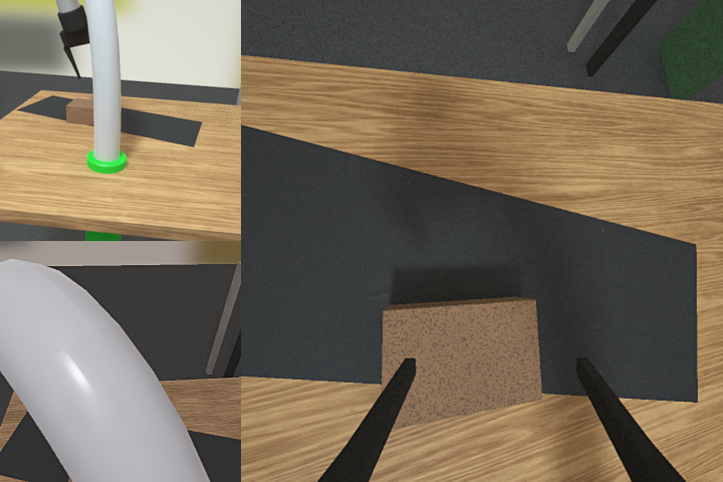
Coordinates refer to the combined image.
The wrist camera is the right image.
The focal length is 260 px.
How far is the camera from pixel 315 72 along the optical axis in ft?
0.916

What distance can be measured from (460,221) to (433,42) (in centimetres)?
138.1

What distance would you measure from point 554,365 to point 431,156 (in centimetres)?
27.3

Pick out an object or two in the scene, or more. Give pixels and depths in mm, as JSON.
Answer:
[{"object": "box", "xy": [463, 356], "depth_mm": 216}]

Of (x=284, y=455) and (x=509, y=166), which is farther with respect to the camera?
(x=509, y=166)

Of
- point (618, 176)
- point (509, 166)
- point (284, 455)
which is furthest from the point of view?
point (618, 176)

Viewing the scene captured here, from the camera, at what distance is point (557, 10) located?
59.52 inches

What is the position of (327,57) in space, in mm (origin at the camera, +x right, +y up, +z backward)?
(-652, 779, -1147)

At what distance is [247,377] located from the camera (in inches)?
8.93

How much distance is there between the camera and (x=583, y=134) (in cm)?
35.1

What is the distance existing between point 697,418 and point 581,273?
248 millimetres

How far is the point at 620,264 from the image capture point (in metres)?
0.333

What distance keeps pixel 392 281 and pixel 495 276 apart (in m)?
0.108

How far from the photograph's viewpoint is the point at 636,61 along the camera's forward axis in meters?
1.608

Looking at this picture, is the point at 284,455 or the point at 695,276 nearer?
the point at 284,455

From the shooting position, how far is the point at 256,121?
0.259 metres

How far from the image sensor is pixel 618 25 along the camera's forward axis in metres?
1.242

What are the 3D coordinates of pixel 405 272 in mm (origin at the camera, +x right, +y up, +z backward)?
(-77, -32, -268)
